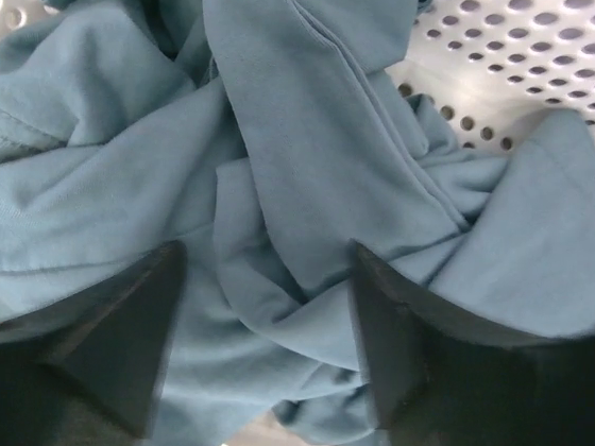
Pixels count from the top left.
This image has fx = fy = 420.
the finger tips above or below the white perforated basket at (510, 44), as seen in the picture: below
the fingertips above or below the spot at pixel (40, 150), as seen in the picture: below
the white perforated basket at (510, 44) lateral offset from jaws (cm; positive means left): -10
